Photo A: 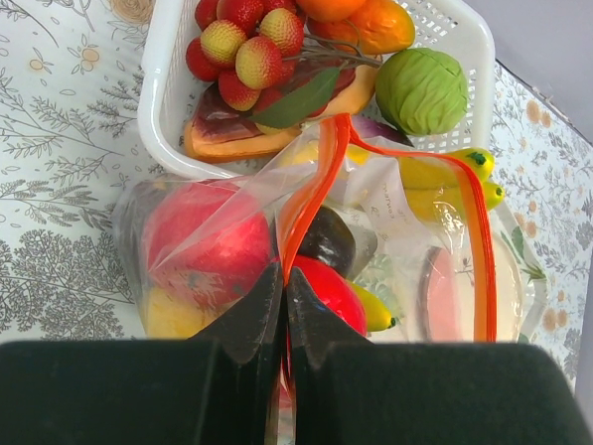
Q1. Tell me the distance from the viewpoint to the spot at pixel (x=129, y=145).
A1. 34 cm

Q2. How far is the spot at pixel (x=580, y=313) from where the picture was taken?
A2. 72 cm

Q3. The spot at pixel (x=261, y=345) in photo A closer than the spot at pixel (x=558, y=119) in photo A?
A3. Yes

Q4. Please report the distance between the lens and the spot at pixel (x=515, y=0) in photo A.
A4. 55 cm

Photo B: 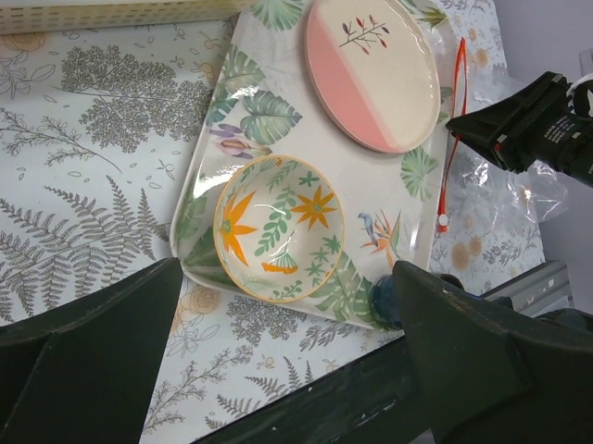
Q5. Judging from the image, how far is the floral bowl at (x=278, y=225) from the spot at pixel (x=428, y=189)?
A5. 24 cm

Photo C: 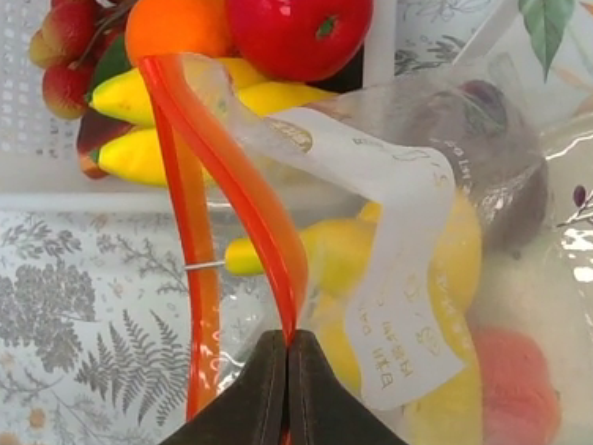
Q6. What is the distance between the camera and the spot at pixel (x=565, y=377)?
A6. 36 cm

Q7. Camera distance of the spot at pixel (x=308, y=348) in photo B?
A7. 37 cm

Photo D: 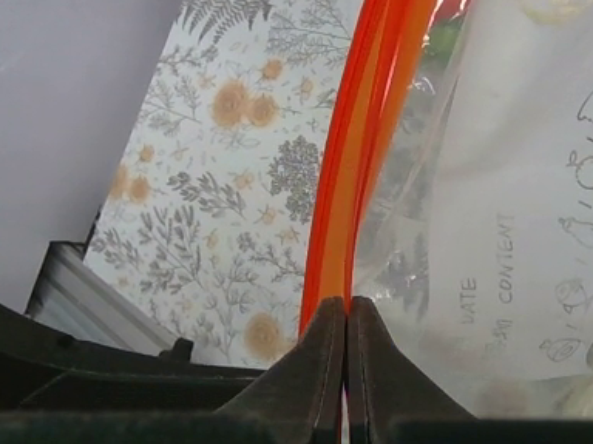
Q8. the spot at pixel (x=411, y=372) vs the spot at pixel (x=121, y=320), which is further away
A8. The spot at pixel (x=121, y=320)

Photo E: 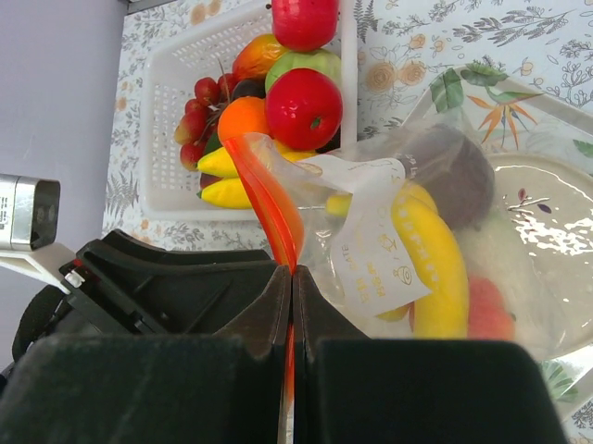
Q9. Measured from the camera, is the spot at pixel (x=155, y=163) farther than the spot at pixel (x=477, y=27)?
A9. Yes

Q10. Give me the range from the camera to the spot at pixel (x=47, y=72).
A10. 70 cm

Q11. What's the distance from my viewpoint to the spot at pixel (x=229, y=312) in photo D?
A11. 56 cm

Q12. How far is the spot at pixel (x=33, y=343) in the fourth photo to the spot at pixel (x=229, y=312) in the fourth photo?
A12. 37 cm

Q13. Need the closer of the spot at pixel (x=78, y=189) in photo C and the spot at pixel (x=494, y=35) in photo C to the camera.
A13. The spot at pixel (x=494, y=35) in photo C

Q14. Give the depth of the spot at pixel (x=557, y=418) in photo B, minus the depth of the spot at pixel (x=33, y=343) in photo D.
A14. -13 cm

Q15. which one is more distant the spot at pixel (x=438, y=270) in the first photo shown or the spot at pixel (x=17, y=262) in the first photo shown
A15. The spot at pixel (x=438, y=270) in the first photo shown

